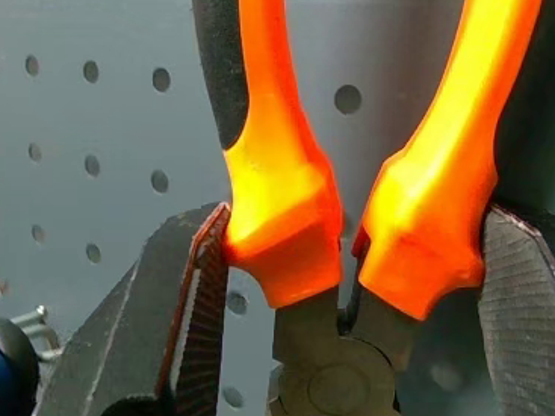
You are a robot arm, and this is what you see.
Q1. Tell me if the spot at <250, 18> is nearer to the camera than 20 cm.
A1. yes

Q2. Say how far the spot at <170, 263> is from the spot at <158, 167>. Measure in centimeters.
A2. About 6.9 cm apart.

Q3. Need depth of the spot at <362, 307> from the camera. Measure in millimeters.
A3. Roughly 94 mm.

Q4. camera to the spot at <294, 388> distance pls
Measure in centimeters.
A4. Roughly 10.1 cm from the viewpoint.

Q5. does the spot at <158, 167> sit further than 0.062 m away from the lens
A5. yes

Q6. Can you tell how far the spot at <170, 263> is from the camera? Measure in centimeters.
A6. Estimated at 7.8 cm.

